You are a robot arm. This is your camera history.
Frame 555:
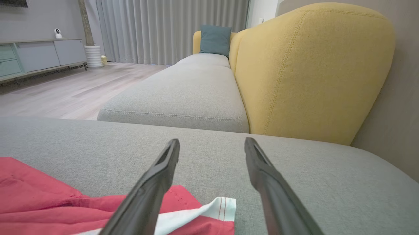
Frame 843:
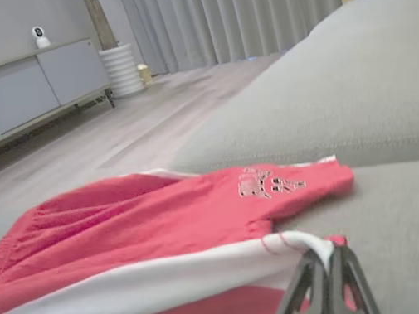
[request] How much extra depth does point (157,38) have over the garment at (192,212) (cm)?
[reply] 393.6 cm.
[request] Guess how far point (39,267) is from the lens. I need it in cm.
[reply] 31.3 cm.
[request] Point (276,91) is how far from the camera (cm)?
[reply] 81.1 cm.
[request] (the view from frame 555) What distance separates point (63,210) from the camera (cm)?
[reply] 14.5 cm.
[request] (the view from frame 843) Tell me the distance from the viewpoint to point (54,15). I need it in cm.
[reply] 357.3 cm.
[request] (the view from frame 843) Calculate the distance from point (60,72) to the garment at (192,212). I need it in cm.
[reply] 291.0 cm.
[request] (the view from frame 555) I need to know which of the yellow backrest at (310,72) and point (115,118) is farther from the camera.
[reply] Point (115,118).
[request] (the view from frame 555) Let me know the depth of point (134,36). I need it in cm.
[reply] 333.6 cm.
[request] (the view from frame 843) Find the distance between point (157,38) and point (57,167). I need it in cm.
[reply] 230.0 cm.
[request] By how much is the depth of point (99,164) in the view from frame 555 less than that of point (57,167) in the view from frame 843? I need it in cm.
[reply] 206.4 cm.
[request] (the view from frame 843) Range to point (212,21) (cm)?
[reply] 400.7 cm.
